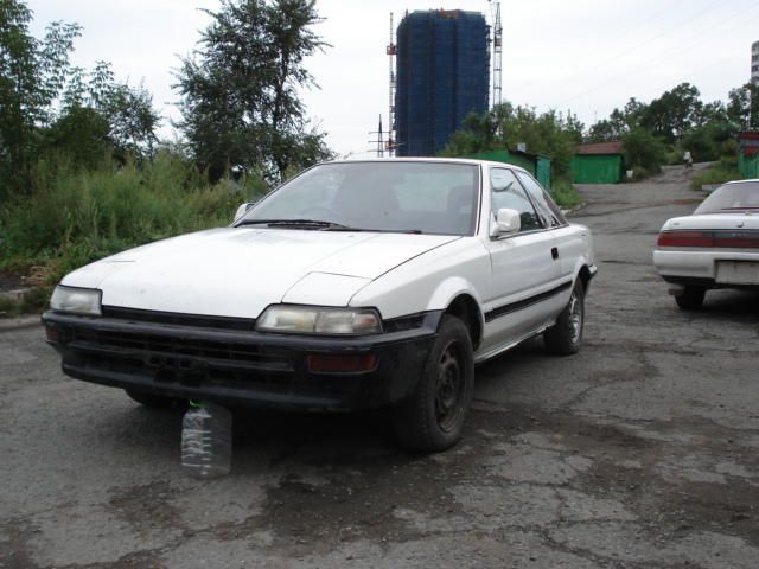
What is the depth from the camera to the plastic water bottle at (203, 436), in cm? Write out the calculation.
Edges: (206, 402), (206, 479)
True size parallel to the image plane: about 33.9 cm
Size in pixels = 479 - 402 = 77 px
Focal length: about 810 px
Depth = focal length * true size / size in pixels = 810 * 33.9 / 77 = 356.6 cm
